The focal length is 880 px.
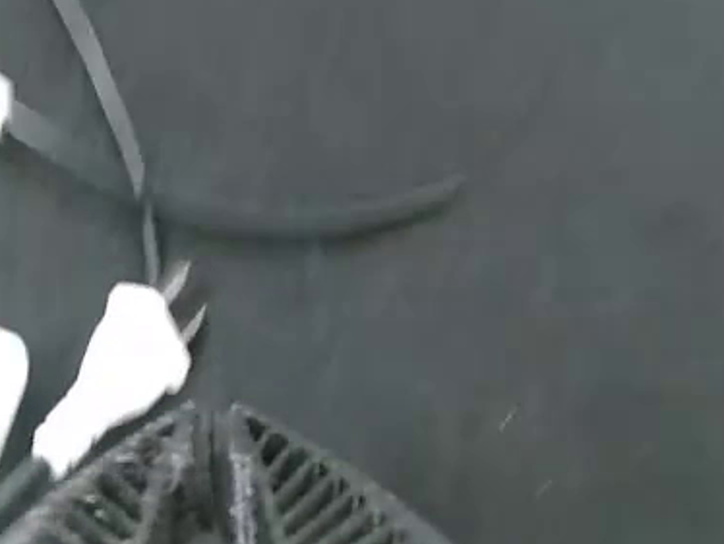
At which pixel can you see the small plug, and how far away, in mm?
(119, 368), 189 mm

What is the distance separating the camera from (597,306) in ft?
0.832

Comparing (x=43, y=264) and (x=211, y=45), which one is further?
(x=211, y=45)

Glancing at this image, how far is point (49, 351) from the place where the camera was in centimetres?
19.8

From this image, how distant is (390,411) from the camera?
0.221m

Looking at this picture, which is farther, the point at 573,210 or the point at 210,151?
the point at 573,210

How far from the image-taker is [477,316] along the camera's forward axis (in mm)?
240

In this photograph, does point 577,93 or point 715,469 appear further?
point 577,93

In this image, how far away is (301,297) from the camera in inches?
8.84

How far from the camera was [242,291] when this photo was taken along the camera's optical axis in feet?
0.721

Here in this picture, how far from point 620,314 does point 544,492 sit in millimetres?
58

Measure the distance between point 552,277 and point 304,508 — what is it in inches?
6.27

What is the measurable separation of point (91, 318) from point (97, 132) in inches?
2.00

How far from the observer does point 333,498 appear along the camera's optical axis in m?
0.109

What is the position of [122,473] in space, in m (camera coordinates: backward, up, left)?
(-0.110, -0.026, 0.031)

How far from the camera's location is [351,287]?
0.230 meters

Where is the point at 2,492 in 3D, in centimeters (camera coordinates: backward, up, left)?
(-17.4, -4.5, 7.4)

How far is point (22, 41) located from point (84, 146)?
0.034m
